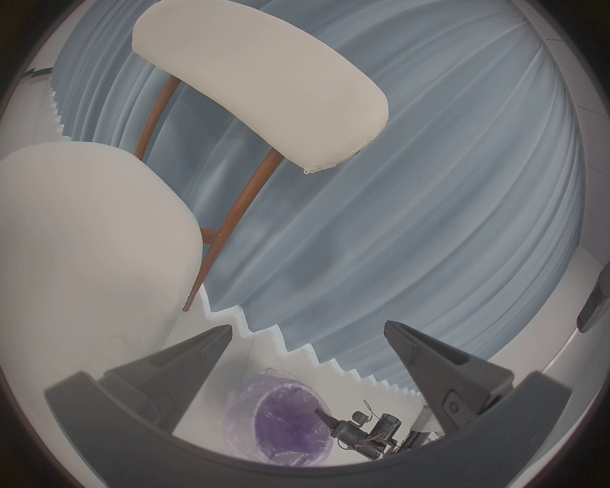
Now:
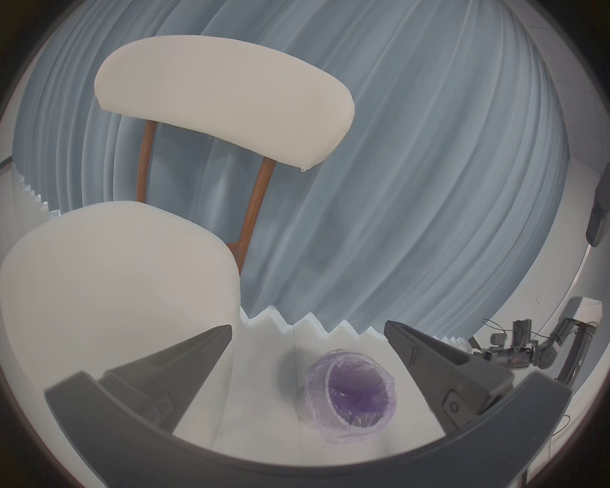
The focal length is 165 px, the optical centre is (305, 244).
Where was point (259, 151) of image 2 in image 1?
[268, 140]
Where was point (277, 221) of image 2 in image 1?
[269, 223]
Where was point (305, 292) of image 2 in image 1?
[276, 304]
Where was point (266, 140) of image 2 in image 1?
[277, 129]
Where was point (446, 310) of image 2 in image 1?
hidden
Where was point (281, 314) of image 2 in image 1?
[246, 318]
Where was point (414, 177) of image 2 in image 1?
[423, 221]
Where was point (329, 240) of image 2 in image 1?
[317, 259]
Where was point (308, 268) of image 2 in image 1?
[287, 281]
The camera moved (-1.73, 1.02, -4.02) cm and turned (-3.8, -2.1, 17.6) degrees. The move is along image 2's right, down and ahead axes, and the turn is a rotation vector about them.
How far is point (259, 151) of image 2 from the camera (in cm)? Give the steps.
Match in image 1: (268, 140)
Lens distortion: too large to triangulate
Depth by eye ≈ 25.3 cm
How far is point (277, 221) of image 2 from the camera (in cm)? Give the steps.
Match in image 1: (269, 223)
Lens distortion: small
Corrected for the turn = (269, 223) rotated by (3.8, 2.1, -17.6) degrees = (269, 223)
Disparity in x = 269 − 277 = -8 px, too small to triangulate
Depth by eye ≈ 46.6 cm
